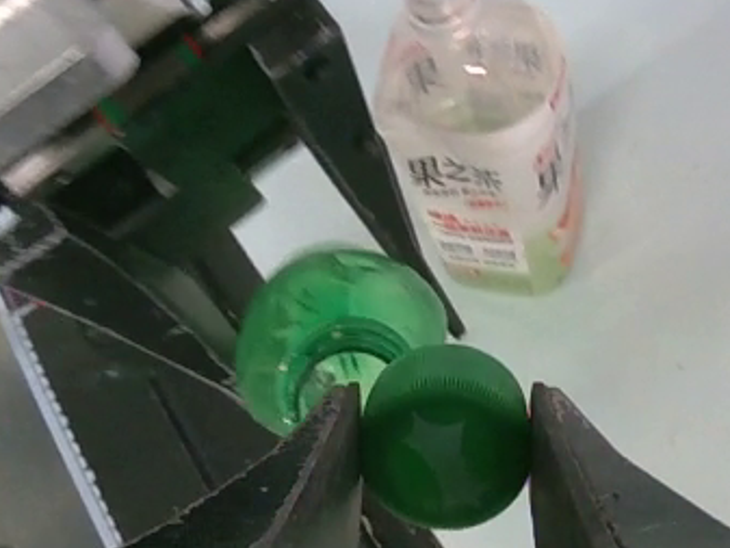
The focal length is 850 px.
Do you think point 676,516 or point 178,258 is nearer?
point 676,516

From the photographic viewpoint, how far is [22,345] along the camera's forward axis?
0.584 metres

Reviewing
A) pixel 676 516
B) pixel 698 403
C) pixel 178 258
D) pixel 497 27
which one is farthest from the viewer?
pixel 698 403

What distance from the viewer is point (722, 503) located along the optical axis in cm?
41.8

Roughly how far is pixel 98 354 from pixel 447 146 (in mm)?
305

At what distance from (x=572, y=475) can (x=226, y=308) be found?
0.467 meters

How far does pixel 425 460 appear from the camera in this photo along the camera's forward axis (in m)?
0.131

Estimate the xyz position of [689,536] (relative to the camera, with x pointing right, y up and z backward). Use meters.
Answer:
(0.031, -0.025, -0.076)

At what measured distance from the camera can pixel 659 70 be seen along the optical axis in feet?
1.759

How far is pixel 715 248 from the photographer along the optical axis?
1.561ft

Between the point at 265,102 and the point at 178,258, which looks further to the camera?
the point at 178,258

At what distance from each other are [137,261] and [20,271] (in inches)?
1.78

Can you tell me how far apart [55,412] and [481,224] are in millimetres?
311

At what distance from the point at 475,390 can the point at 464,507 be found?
0.019 metres

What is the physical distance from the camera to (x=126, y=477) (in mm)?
520

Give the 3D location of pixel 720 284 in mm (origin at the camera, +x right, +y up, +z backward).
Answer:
(203, -6, -466)

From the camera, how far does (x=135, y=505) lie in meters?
0.511

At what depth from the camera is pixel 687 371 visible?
45.1 cm

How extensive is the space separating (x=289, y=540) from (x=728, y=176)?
1.560 ft

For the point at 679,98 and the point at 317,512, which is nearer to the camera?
the point at 317,512

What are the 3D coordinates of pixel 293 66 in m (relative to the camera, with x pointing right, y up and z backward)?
(-0.017, 0.050, -0.210)

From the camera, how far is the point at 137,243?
0.264 metres

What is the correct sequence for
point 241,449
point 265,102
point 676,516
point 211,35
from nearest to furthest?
point 676,516 < point 211,35 < point 265,102 < point 241,449
